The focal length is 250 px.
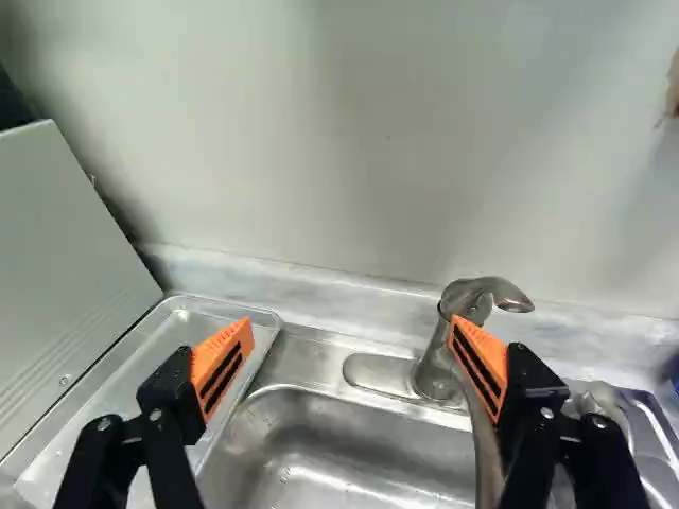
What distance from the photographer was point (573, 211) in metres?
0.28

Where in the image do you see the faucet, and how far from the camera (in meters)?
(441,350), 0.273 meters

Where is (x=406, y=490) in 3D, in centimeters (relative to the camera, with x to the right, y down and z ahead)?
(9.7, 37.8, 41.8)

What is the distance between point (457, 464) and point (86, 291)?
58.0 cm

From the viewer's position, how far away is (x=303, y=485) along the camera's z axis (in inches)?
17.00

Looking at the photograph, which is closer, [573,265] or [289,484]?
[573,265]

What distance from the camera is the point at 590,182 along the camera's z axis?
10.09 inches

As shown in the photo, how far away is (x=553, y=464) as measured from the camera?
0.278 feet

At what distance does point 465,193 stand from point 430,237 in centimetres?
7.0

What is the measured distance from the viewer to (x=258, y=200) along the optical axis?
36.4 cm

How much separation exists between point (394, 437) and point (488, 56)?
46.6 cm

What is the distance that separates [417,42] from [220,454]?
49.6 centimetres

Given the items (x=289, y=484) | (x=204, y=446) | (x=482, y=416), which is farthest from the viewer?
(x=289, y=484)

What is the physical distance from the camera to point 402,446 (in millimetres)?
379

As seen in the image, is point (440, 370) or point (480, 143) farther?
point (440, 370)

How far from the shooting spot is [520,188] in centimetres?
27.6

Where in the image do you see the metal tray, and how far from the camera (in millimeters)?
(170, 339), 429 millimeters

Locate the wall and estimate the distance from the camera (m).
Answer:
(382, 138), 0.276 m

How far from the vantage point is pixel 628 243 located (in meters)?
0.28

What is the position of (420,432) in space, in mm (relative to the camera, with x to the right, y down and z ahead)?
(99, 231, 347)
